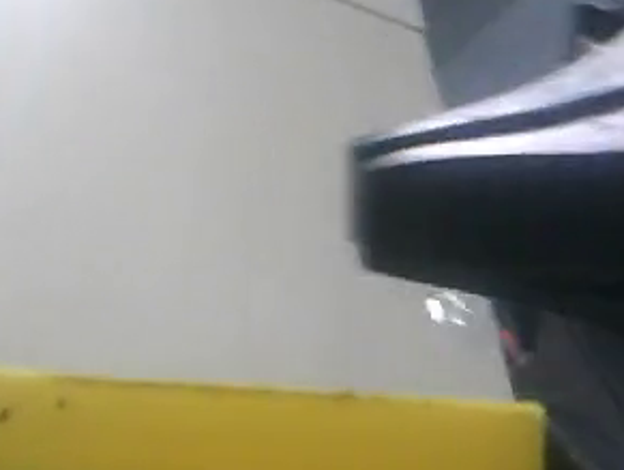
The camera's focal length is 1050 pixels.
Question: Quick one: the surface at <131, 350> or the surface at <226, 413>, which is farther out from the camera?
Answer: The surface at <131, 350>

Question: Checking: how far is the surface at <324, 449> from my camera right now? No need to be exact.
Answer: 0.10 m

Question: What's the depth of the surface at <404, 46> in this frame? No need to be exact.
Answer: 0.63 m

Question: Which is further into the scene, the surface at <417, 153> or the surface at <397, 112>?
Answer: The surface at <397, 112>

